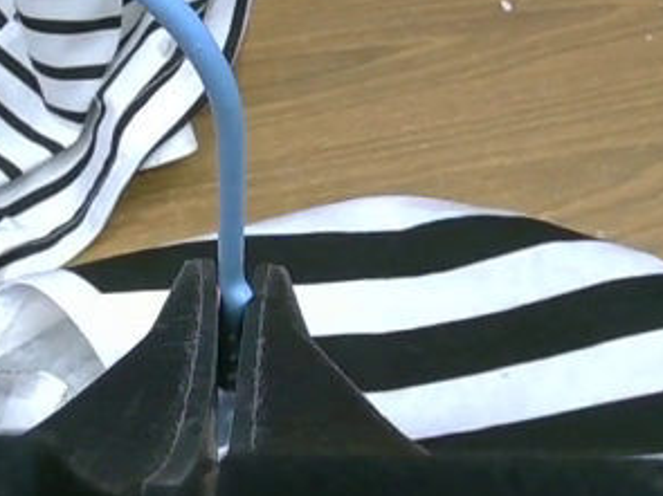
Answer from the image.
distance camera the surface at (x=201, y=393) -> 91 mm
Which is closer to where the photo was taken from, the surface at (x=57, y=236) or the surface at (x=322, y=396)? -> the surface at (x=322, y=396)
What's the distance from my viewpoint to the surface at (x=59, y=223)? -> 333 mm
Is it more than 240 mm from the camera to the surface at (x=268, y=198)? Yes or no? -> yes
